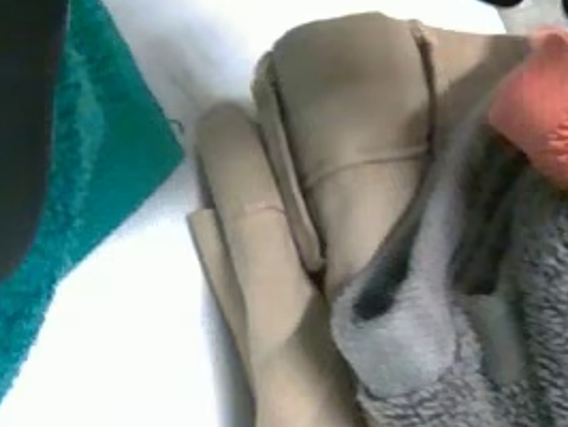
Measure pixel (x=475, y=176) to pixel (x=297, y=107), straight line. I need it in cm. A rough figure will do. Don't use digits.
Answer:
Five centimetres
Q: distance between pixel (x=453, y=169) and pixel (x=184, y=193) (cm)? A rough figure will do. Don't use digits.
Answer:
Seven centimetres
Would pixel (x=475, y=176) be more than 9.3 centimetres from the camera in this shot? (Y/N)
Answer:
Y
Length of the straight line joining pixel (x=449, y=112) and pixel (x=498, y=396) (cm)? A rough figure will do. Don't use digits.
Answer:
Nine centimetres
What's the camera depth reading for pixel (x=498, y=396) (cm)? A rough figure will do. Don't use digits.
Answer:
Eighteen centimetres
